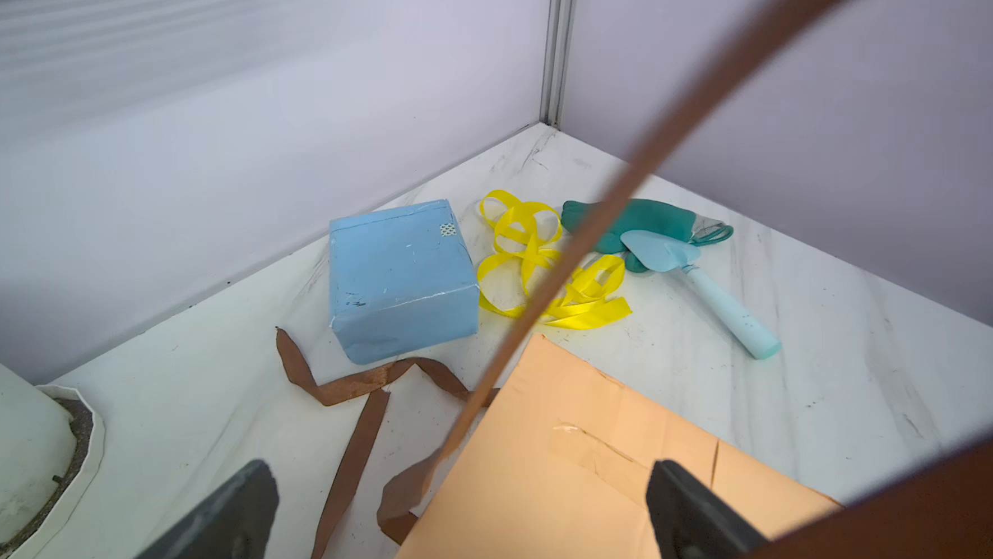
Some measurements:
quick check: the loose yellow ribbon located at (x=525, y=251) left or right of the tool tip
Return JSON.
=> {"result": "right"}
Which way is the pale blue trowel located at (x=711, y=291) from the gripper, left or right? Return JSON.
=> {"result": "right"}
Is the light blue box located at (x=403, y=280) sitting left or right of the fingertips? Return JSON.
=> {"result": "left"}
how far in front of the tool tip is the loose yellow ribbon located at (x=525, y=251), along the approach
I need it in inches. Roughly is fine. Return JSON.
=> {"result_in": 15}
